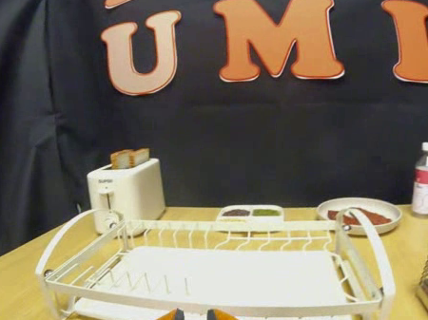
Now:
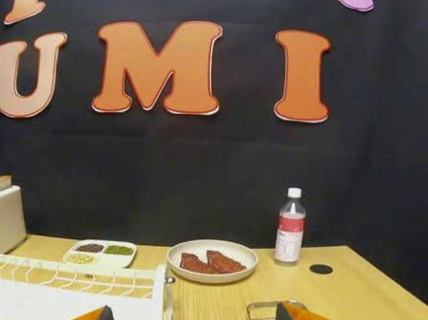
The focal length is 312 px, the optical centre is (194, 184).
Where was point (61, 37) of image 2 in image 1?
[174, 15]
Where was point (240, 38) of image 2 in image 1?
[349, 7]
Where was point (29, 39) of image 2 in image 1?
[138, 20]
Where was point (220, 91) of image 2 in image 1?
[342, 56]
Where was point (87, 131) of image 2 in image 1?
[216, 101]
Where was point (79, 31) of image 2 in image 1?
[191, 8]
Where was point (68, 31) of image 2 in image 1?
[180, 9]
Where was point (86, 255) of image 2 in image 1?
[237, 219]
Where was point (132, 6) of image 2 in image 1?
out of view
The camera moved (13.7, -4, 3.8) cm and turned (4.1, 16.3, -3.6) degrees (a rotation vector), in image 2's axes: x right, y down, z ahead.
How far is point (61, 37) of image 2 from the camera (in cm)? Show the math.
In image 1: (174, 15)
Lens distortion: too large to triangulate
Estimated depth ≈ 78.2 cm
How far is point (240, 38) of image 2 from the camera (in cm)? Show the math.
In image 1: (349, 7)
Lens distortion: too large to triangulate
Estimated depth ≈ 75.8 cm
